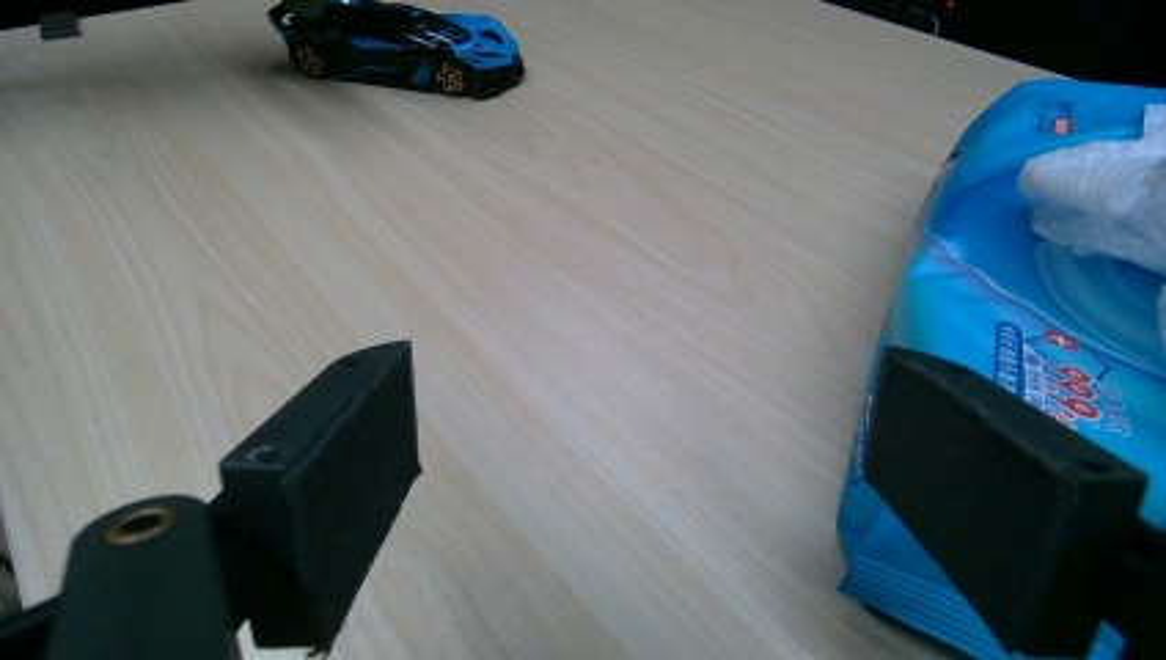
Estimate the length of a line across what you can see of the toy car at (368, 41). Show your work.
Real span ≈ 14.7 cm
Edge pixels: (277, 28), (522, 63)
Span in pixels = √((522 − 277)² + (63 − 28)²) = 247 px
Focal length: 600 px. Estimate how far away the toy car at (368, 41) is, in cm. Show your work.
Depth = focal length × real span / span in pixels = 600 × 14.7 / 247 = 35.7 cm
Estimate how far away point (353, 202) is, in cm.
27.6
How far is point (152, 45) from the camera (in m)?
0.40
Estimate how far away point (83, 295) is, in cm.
22.6
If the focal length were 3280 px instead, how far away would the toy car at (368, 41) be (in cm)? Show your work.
Depth = focal length × real span / span in pixels = 3280 × 14.7 / 247 = 195.2 cm
